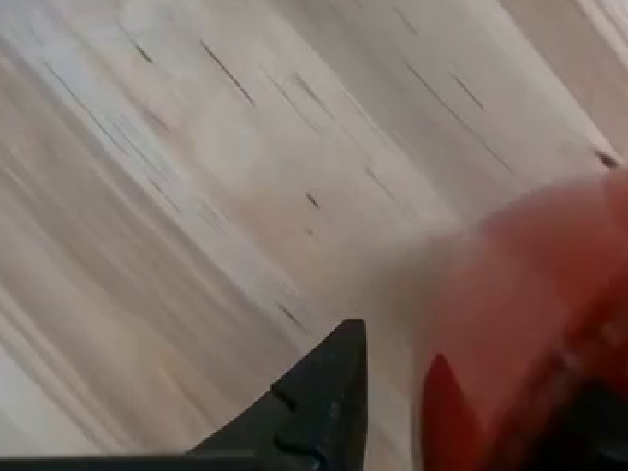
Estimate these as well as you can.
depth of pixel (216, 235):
155 millimeters
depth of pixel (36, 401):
167 millimeters
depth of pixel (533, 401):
72 millimeters
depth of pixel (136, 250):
158 millimeters
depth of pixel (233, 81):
149 millimeters
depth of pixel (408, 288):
153 millimeters
